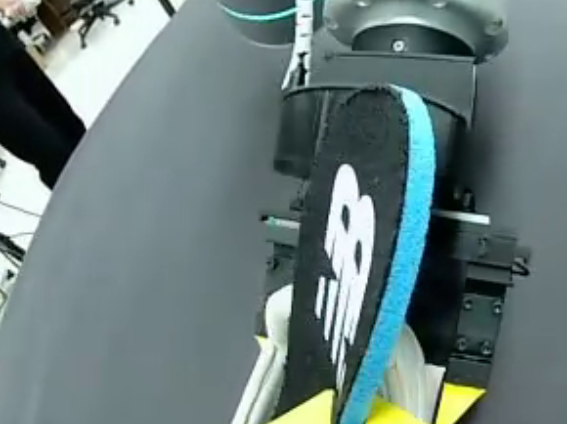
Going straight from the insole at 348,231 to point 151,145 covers 386 mm.
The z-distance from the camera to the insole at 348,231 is 105 mm.
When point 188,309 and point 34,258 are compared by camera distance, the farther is point 34,258.
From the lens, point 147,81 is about 544 mm away.
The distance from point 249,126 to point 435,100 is 265 mm.
